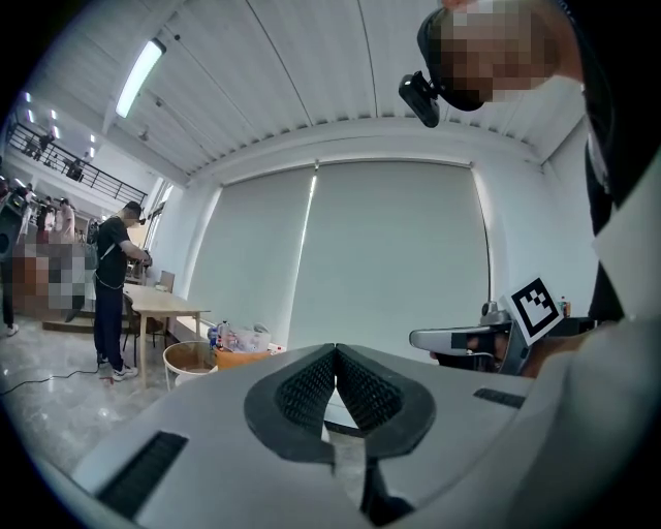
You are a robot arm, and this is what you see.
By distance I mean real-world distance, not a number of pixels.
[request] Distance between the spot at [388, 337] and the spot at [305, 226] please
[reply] ~1.25 metres
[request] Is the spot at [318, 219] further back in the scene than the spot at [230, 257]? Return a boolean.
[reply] false
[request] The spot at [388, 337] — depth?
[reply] The spot at [388, 337] sits about 1.11 metres away.
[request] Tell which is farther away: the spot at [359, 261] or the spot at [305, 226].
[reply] The spot at [305, 226].
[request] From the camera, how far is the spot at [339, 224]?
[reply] Approximately 1.42 metres.
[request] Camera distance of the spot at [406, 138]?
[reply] Close to 1.22 metres.
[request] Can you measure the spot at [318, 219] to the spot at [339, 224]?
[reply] I'd say 0.22 metres.
